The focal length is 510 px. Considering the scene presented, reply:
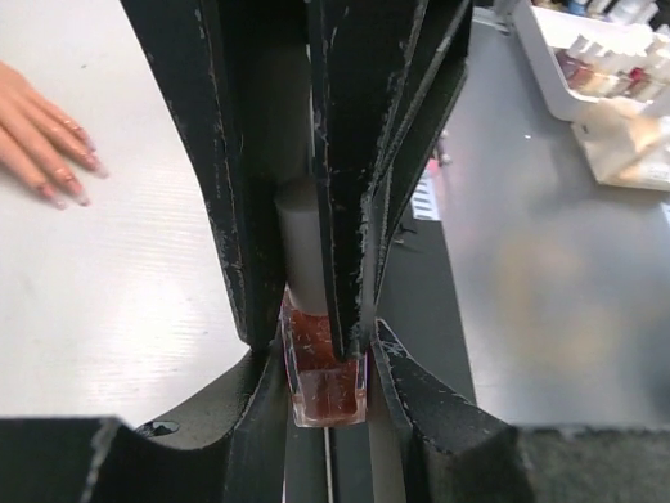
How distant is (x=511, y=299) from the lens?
49.0 centimetres

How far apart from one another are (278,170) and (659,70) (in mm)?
773

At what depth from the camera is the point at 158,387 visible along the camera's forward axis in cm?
35.3

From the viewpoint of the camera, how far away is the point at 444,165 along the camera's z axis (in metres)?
0.553

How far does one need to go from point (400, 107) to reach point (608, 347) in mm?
491

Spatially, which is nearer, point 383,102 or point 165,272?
point 383,102

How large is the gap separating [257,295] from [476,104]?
1.909ft

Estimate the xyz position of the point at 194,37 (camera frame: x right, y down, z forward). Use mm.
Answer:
(-23, -35, 84)

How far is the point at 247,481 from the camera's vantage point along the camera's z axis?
0.067 meters

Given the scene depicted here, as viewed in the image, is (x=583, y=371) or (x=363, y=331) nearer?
(x=363, y=331)

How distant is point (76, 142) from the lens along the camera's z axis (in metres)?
0.414

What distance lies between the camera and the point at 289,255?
11.2 cm

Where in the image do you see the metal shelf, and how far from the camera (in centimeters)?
(563,277), 52.7 centimeters

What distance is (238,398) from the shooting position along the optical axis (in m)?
0.088

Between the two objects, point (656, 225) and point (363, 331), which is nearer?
point (363, 331)

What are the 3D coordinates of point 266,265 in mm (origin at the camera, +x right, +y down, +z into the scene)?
(-15, 3, 108)

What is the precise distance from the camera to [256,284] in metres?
0.107

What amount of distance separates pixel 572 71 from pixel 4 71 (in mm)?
646
